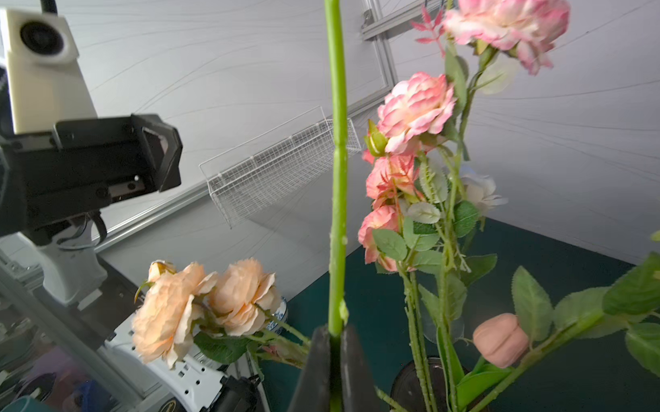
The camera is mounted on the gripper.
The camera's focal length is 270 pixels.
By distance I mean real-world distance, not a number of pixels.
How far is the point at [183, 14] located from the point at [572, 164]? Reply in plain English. Looks like 34.8 in.
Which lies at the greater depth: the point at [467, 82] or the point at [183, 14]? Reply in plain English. I think the point at [183, 14].
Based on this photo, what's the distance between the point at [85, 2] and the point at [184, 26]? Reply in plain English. Straight line: 6.7 in.
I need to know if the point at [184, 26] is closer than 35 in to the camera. Yes.
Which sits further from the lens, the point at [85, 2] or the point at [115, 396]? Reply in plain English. The farther one is the point at [115, 396].
